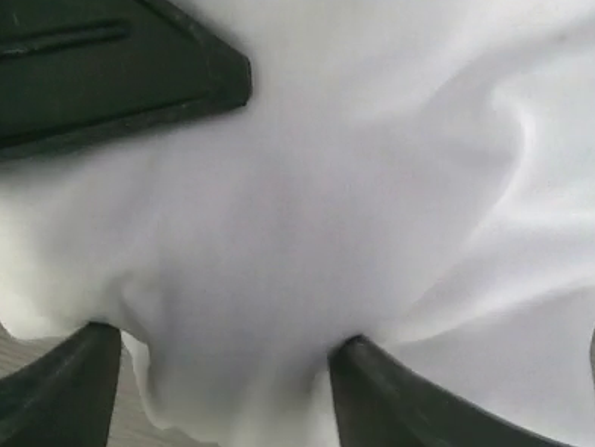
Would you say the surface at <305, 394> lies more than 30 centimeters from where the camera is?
No.
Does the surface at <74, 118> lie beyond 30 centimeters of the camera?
No.
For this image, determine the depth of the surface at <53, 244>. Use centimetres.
14.5
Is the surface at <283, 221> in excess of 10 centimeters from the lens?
Yes.
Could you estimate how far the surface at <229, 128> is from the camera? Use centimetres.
15.5
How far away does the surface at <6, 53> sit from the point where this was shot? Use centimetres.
12.8
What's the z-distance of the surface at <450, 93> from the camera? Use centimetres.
15.9
